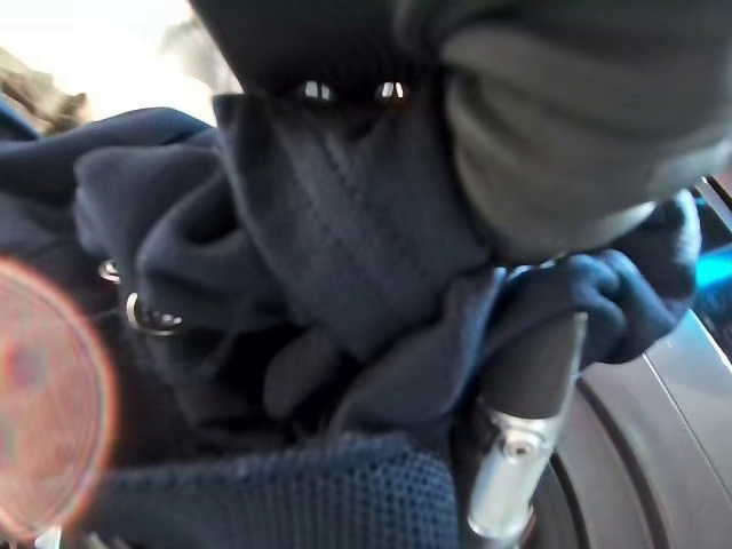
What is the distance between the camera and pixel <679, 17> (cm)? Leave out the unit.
4.0

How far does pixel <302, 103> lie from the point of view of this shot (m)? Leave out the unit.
0.071

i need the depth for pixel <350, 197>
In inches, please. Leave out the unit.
2.6

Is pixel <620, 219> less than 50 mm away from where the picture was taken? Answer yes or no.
no

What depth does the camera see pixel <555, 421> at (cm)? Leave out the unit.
8.1

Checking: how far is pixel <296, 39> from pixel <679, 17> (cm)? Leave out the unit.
5.4

